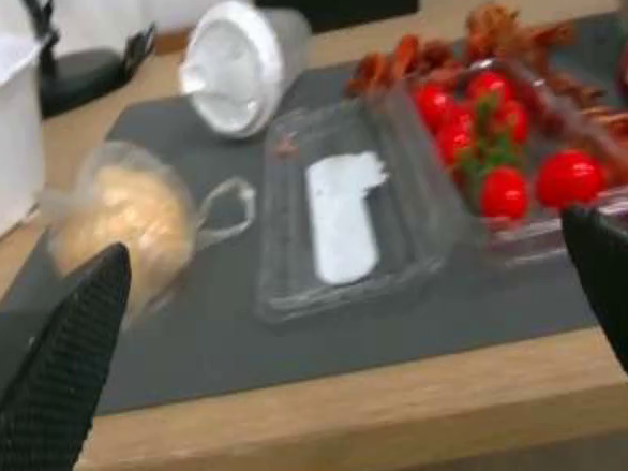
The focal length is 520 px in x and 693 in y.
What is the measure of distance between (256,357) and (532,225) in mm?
143

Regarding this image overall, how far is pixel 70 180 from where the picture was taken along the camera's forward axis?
18.38 inches

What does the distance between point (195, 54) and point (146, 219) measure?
184 millimetres

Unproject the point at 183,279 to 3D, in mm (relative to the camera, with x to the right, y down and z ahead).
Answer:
(-80, 20, 322)

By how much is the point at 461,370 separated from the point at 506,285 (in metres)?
0.054

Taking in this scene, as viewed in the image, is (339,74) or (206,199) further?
(339,74)

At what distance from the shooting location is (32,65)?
409mm

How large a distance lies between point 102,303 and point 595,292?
10.2cm

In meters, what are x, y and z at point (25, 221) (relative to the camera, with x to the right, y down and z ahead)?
(-0.235, -0.008, 0.416)

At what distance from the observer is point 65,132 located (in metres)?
0.573

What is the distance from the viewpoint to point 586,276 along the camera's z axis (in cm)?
11.3

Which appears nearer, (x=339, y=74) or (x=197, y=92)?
(x=197, y=92)

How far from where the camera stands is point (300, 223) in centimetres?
34.2

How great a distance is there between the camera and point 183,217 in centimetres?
31.8

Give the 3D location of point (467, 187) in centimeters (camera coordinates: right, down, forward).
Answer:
(9.6, -2.3, 33.0)

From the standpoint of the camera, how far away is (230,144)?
0.470m

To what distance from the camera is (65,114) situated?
62.2 centimetres

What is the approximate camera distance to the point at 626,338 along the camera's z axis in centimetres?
10.1

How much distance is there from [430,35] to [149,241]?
0.461 m

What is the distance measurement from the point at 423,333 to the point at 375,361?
27 millimetres

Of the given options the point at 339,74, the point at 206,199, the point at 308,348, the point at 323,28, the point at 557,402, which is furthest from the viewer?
the point at 323,28

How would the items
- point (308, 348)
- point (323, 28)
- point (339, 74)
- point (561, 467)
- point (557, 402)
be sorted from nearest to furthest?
point (557, 402)
point (308, 348)
point (339, 74)
point (323, 28)
point (561, 467)

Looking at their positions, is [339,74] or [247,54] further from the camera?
[339,74]
